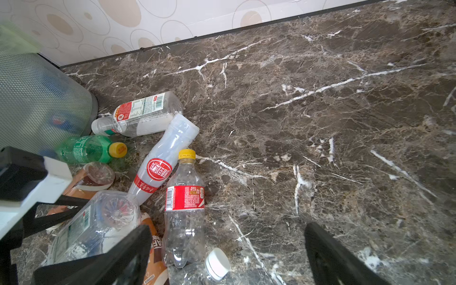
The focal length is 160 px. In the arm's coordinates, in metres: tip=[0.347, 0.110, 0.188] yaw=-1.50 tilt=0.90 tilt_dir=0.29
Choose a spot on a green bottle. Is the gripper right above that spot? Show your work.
Green bottle: pixel (84, 149)
Going straight down, the gripper lands at: (257, 222)
Offset right in the image ≈ -0.330 m
Offset up in the image ≈ 0.121 m
Image right, in the arm's axes = (cos(yaw), sin(yaw)) = (cos(-1.50), sin(-1.50)) = (0.071, -0.997)
Image up, in the arm's axes = (-sin(yaw), cos(yaw)) = (0.997, 0.071)
Move = offset right · image right + offset up · image up = -0.330 · (0.071, -0.997) + 0.121 · (0.997, 0.071) = (0.097, 0.338) m
Target = tip + move = (0.347, 0.110) + (0.097, 0.338) = (0.444, 0.448) m
Distance to move = √(0.097² + 0.338²) = 0.352 m
Lined up (within 0.02 m)? 0.352 ≥ 0.02, so no
